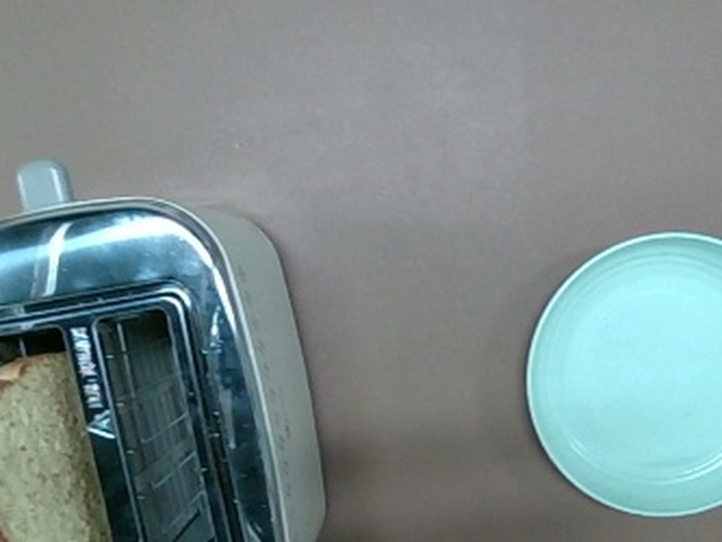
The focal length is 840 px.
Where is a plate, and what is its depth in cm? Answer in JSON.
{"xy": [671, 356], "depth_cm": 59.6}
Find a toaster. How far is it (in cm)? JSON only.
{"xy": [163, 306], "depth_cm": 40.7}
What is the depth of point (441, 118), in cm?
57.6
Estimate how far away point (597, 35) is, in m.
0.570
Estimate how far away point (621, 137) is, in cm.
57.9
